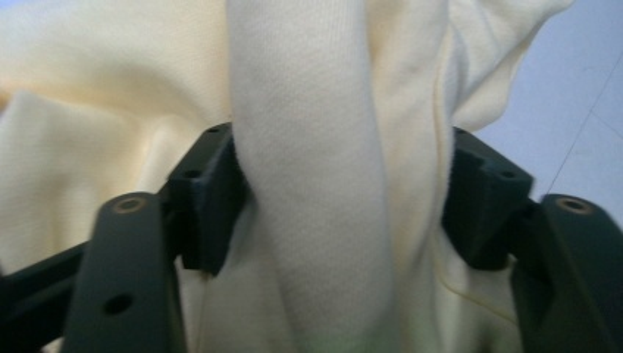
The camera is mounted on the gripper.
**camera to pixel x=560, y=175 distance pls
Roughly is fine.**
6 inches

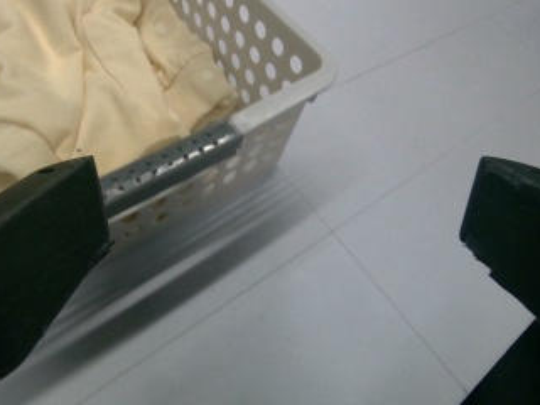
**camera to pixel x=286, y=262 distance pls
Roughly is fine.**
8 inches

